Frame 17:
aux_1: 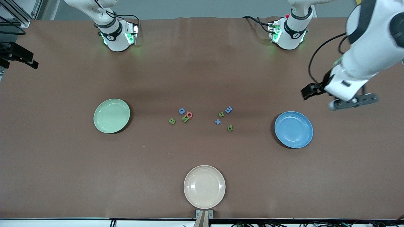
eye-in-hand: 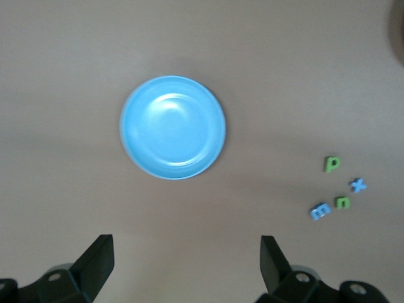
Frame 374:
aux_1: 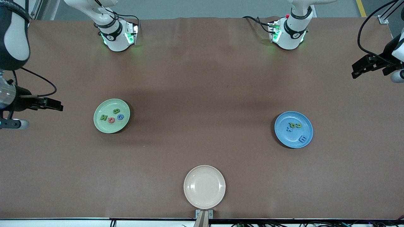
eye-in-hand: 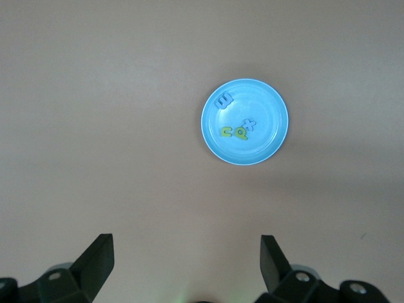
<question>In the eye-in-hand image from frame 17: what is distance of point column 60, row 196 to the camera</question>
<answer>Roughly 54.3cm from the viewpoint.</answer>
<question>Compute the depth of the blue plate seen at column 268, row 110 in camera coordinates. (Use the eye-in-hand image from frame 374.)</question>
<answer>Close to 58.6cm.</answer>
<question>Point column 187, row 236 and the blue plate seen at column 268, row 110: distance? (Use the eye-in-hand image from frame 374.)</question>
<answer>About 38.9cm.</answer>
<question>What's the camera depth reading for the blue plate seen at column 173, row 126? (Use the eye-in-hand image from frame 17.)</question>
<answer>Estimated at 49.7cm.</answer>
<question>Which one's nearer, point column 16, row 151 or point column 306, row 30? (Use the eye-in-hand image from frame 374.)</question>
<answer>Point column 306, row 30, by the look of it.</answer>
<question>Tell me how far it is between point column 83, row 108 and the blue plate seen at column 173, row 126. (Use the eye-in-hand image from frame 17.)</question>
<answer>I'd say 18.8cm.</answer>
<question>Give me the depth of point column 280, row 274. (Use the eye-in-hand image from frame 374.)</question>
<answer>Looks like 11.3cm.</answer>
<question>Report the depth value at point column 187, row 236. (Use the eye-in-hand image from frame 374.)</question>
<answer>About 66.8cm from the camera.</answer>
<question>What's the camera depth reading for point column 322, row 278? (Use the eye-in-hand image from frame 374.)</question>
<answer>Somewhere near 65.2cm.</answer>
